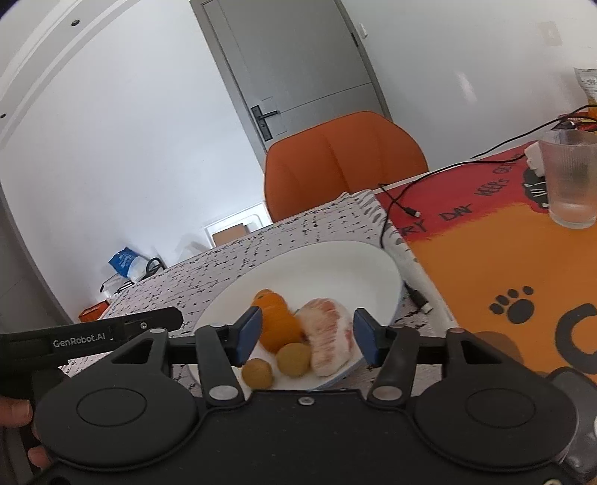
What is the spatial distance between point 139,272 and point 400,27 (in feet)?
7.085

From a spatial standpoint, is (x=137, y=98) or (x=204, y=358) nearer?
(x=204, y=358)

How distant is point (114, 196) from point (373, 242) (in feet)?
6.882

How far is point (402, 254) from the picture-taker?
0.288 m

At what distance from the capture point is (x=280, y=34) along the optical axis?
134.4 cm

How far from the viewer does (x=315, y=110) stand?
155.4 cm

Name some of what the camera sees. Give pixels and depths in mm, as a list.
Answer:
- plate (336, 261): 295 mm
- red-orange mat (504, 254): 236 mm

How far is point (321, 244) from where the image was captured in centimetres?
31.4

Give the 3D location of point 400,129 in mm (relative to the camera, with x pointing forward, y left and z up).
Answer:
(734, -274, 343)

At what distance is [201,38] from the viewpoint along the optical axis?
1.316 metres

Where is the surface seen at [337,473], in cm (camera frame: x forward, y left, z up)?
(3.5, -0.5, -3.8)

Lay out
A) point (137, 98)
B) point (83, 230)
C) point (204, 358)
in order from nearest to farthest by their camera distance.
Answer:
point (204, 358) → point (137, 98) → point (83, 230)

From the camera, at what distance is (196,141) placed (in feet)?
5.286

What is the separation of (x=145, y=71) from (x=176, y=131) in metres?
0.528

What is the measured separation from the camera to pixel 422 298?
0.222 metres

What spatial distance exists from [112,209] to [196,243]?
76.7 cm

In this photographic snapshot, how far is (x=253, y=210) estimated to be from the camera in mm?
1792

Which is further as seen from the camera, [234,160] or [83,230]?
[83,230]
